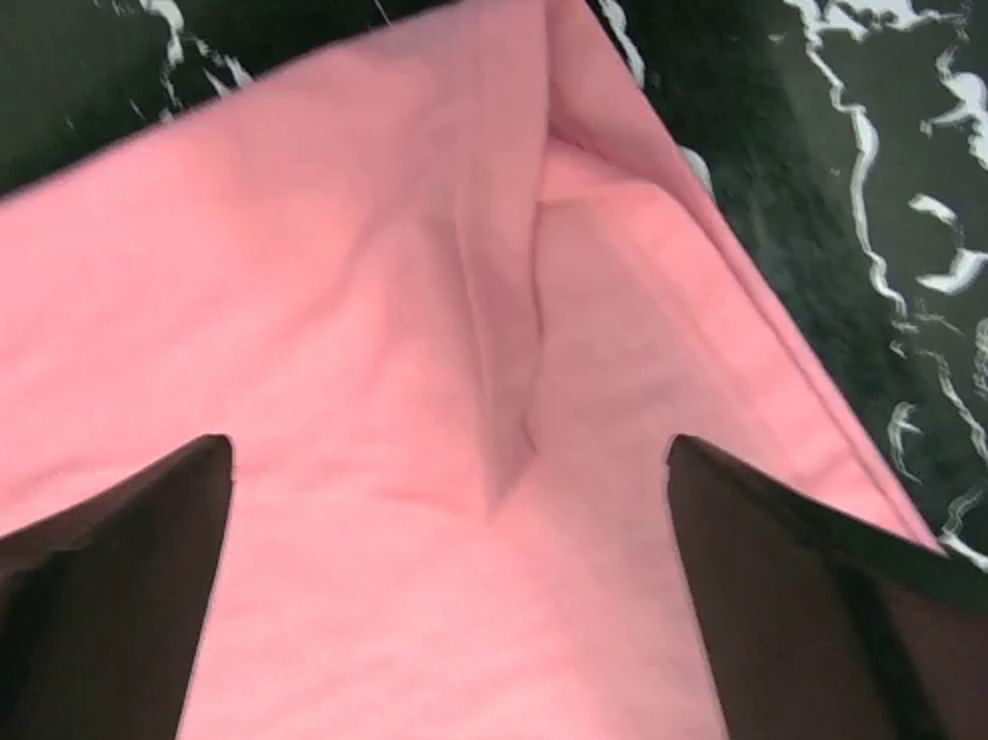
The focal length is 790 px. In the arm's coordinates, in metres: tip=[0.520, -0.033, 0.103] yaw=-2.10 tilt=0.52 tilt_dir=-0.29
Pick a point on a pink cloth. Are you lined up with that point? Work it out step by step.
Pink cloth: pixel (433, 269)
Going straight down, the gripper lands at: (490, 306)
Offset right in the image ≈ -0.017 m
Offset up in the image ≈ 0.011 m
Image right, in the arm's axes = (cos(yaw), sin(yaw)) = (cos(-2.10), sin(-2.10)) = (-0.505, -0.863)
Image up, in the arm's axes = (-sin(yaw), cos(yaw)) = (0.863, -0.505)
Move = offset right × image right + offset up × image up = -0.017 × (-0.505, -0.863) + 0.011 × (0.863, -0.505) = (0.018, 0.009) m
New position = tip + move = (0.520, -0.033) + (0.018, 0.009) = (0.538, -0.024) m
Length of the move = √(0.018² + 0.009²) = 0.02012 m
Lined up (within 0.02 m)? 0.02012 ≥ 0.02, so no
